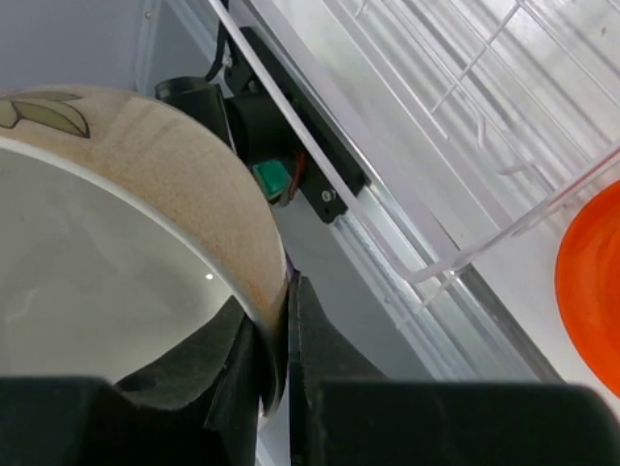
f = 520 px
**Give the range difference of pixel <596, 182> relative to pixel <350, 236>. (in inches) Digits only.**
-7

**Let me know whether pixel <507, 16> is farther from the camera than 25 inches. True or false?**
False.

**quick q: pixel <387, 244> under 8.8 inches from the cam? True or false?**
False.

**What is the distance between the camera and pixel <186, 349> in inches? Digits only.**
4

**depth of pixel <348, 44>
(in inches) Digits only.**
16

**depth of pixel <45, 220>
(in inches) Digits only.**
6

